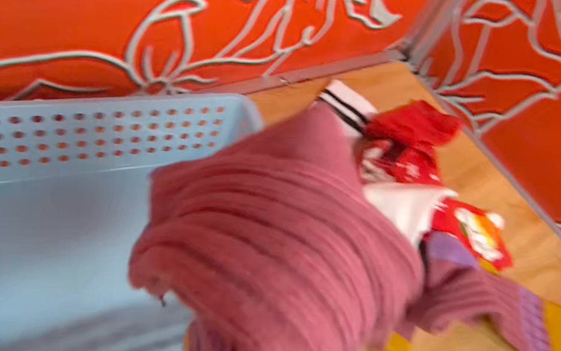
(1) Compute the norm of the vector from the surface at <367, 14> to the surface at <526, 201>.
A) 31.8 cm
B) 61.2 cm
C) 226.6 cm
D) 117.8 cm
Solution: A) 31.8 cm
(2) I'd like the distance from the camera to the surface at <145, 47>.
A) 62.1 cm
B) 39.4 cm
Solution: B) 39.4 cm
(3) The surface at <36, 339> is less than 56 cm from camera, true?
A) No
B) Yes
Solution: B) Yes
